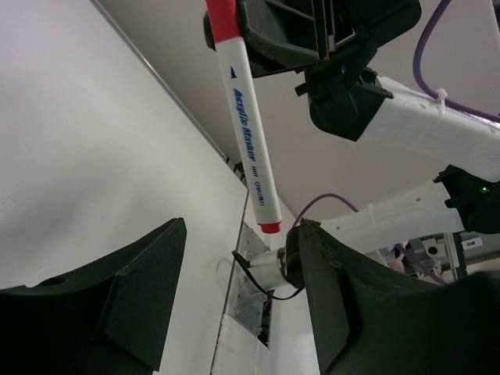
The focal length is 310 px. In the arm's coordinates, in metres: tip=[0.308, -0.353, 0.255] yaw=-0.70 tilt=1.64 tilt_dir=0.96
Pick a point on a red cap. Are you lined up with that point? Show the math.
Red cap: at (271, 228)
Spot straight below the gripper: (17, 344)
Offset right in the picture ≈ 0.013 m
Offset up in the picture ≈ 0.002 m
Picture right, in the arm's axes = (cos(yaw), sin(yaw)) = (cos(-0.70), sin(-0.70)) = (0.765, -0.644)
Picture up, in the arm's axes = (-sin(yaw), cos(yaw)) = (0.644, 0.765)
Move = offset right × picture right + offset up × picture up = 0.013 × (0.765, -0.644) + 0.002 × (0.644, 0.765) = (0.011, -0.007) m
New position = tip + move = (0.308, -0.353) + (0.011, -0.007) = (0.319, -0.360) m
Length of the move = √(0.011² + (-0.007)²) = 0.013 m
Lined up (within 0.02 m)? 0.013 < 0.02, so yes
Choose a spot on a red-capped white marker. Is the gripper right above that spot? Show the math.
Red-capped white marker: at (230, 43)
Spot straight below the gripper: (17, 344)
Offset right in the picture ≈ -0.058 m (as if seen from straight overhead; perspective puts the point's pixel right of the landing spot)
Offset up in the picture ≈ 0.040 m
Picture right, in the arm's axes = (cos(yaw), sin(yaw)) = (cos(-0.70), sin(-0.70)) = (0.765, -0.644)
Picture up, in the arm's axes = (-sin(yaw), cos(yaw)) = (0.644, 0.765)
Move = offset right × picture right + offset up × picture up = -0.058 × (0.765, -0.644) + 0.040 × (0.644, 0.765) = (-0.019, 0.068) m
New position = tip + move = (0.308, -0.353) + (-0.019, 0.068) = (0.289, -0.285) m
Length of the move = √((-0.019)² + 0.068²) = 0.071 m
Lined up (within 0.02 m)? 0.071 ≥ 0.02, so no
